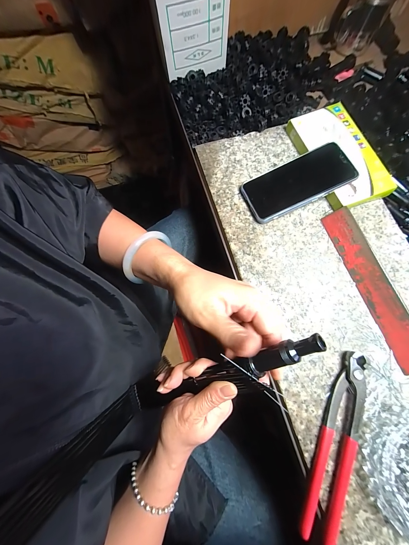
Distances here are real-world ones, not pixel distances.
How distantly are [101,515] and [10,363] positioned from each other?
0.574 feet

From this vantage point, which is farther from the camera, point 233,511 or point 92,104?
point 92,104

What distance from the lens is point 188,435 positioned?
20.0 centimetres

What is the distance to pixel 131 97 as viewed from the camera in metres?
0.78

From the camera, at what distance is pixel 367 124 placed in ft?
1.18

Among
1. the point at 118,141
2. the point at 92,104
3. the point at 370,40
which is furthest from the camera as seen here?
the point at 118,141

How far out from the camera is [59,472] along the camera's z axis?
0.17 meters

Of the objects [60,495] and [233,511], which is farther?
[233,511]

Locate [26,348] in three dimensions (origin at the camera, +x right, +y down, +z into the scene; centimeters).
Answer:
(-13.9, 5.9, 16.0)

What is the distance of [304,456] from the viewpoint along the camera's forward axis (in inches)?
9.48

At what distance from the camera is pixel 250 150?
35.6cm

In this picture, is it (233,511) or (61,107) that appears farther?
(61,107)

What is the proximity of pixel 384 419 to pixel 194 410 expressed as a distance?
230mm

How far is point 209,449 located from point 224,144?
545 millimetres

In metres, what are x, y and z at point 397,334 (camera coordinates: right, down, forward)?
(0.246, 0.079, 0.262)

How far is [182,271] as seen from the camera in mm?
202

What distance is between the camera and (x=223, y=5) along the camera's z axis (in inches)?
12.59

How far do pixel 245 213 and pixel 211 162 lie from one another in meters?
0.11

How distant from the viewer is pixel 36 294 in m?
0.17

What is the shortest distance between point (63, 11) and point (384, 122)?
0.85 meters

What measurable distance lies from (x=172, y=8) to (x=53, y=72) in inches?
25.86

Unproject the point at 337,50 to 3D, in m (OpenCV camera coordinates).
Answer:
(0.294, -0.493, 0.457)

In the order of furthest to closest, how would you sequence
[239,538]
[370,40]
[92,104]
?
1. [92,104]
2. [370,40]
3. [239,538]
